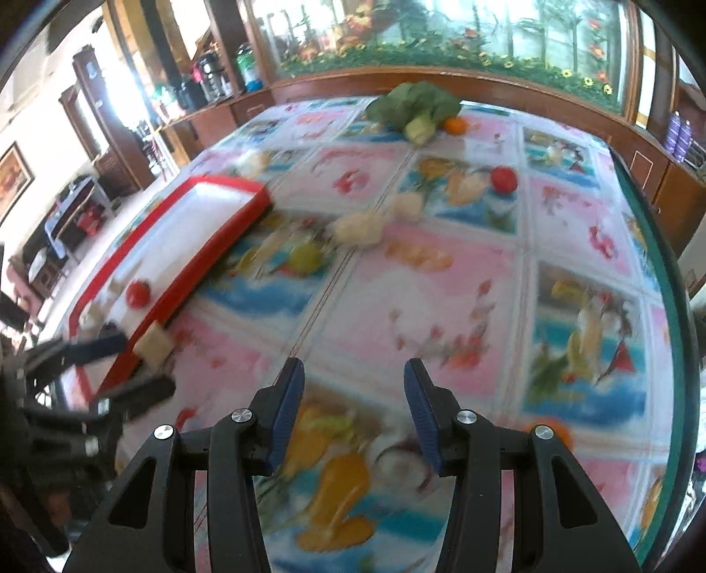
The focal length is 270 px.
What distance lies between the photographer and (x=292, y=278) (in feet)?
0.719

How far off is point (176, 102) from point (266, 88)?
26.51 inches

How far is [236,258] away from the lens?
24.6 cm

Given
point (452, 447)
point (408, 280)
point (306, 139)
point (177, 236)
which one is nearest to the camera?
point (452, 447)

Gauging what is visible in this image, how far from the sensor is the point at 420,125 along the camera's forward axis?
293mm

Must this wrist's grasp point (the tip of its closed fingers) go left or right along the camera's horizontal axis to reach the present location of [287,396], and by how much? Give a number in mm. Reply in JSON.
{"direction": "left", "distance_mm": 24}

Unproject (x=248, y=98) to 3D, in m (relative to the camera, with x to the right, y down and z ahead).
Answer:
(-0.551, -1.058, 1.109)

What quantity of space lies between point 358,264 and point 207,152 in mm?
475

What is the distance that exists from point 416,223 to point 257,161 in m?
0.296

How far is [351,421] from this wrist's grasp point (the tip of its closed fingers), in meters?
0.043

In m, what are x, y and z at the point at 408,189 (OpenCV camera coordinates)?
(0.060, -0.108, 0.262)

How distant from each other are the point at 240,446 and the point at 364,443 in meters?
0.095

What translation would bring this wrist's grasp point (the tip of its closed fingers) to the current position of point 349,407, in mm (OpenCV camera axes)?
(-2, 31, 24)

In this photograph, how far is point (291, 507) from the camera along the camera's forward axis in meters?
0.120

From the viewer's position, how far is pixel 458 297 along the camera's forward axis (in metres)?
0.182

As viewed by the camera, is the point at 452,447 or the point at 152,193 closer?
the point at 452,447

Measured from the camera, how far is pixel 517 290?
175 millimetres

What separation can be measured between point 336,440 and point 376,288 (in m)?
0.110

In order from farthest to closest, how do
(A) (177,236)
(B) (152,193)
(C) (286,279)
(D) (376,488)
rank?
(B) (152,193)
(A) (177,236)
(C) (286,279)
(D) (376,488)

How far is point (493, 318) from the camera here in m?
0.168

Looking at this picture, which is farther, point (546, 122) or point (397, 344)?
point (546, 122)

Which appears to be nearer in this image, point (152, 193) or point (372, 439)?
point (372, 439)

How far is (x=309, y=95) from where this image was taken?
1092 mm

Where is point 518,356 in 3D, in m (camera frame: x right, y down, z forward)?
(0.109, 0.040, 0.149)

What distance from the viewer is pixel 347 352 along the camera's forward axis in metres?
0.174

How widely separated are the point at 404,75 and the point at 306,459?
50.15 inches

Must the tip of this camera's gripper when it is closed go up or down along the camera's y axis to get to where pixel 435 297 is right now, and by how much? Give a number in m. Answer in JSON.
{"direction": "up", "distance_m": 0.034}
